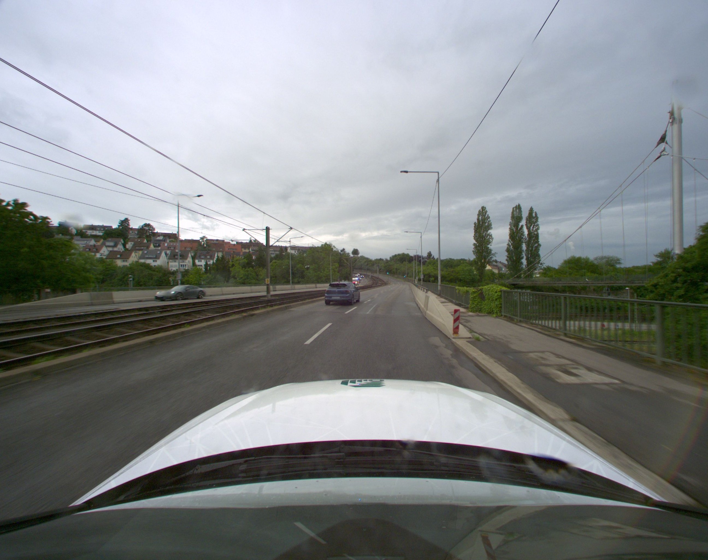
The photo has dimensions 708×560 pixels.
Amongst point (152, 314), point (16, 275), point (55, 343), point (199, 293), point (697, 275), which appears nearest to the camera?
point (55, 343)

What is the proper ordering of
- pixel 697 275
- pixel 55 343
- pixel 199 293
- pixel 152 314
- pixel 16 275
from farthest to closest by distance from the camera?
1. pixel 199 293
2. pixel 16 275
3. pixel 697 275
4. pixel 152 314
5. pixel 55 343

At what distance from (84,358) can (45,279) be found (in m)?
25.6

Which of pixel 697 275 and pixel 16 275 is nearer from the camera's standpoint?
pixel 697 275

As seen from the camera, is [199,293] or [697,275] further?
[199,293]

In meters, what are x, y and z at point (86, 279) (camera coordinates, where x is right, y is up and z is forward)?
(-23.08, -0.06, 22.43)

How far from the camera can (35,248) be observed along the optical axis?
1912 cm

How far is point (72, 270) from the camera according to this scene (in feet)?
72.4

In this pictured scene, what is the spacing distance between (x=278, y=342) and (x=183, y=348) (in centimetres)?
198

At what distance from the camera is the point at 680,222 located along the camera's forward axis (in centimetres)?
4787

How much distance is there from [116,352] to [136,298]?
71.1ft

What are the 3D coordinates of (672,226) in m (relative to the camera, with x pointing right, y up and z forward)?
(54.33, 8.81, 45.86)

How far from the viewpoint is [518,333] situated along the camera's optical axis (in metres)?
6.78

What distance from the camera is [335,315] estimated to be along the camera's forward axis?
11.2 meters

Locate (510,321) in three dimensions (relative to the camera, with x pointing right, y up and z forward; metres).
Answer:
(4.81, -1.37, 8.44)

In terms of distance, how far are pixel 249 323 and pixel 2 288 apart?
20.7m

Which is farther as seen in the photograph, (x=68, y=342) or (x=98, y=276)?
(x=98, y=276)

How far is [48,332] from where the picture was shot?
722 centimetres

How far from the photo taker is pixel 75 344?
6680 mm

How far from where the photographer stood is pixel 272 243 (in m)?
21.5

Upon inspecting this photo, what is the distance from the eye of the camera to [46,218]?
18852mm

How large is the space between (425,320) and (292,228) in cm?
1474

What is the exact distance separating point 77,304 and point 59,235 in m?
9.81
